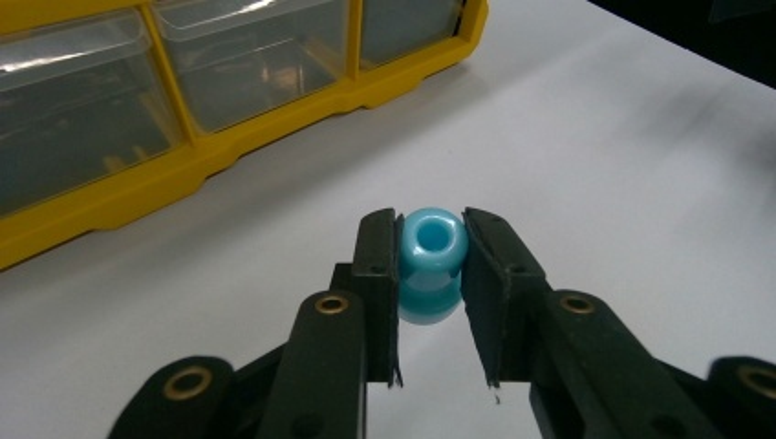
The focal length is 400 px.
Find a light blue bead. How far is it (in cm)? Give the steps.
Pixel: (434, 240)
Opposite edges: (433, 209), (433, 322)
Span in pixels = 322 − 209 = 113 px
True span ≈ 2.9 cm
Distance = focal length × true span / span in pixels = 400 × 2.9 / 113 = 10.3 cm
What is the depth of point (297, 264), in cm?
22.2
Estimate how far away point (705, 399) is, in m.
0.059
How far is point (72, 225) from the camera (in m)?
0.200
